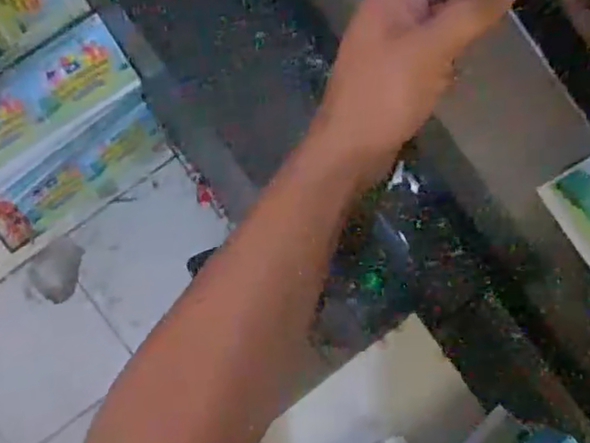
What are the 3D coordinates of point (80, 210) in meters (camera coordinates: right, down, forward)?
(-0.436, -0.014, 1.190)

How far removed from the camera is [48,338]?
3.717 ft

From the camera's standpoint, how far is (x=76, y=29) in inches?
37.73

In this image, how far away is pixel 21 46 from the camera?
3.074 feet

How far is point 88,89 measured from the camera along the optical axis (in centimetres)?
96.9

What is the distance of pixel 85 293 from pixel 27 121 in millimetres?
361

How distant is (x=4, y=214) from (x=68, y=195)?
126 mm

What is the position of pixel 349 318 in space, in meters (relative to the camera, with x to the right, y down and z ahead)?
(0.049, 0.090, 0.527)

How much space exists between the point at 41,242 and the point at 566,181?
102.7 cm

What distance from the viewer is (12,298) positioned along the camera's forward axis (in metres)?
1.133

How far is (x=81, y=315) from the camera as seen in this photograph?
1.156 metres

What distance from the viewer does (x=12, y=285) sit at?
3.719ft

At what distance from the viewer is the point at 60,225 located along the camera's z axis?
1.182 m

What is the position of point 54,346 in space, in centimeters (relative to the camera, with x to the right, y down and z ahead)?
(-48.3, 25.5, 113.4)

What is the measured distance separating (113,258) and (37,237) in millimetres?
157

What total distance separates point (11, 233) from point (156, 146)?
13.28 inches

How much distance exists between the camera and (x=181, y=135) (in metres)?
1.179
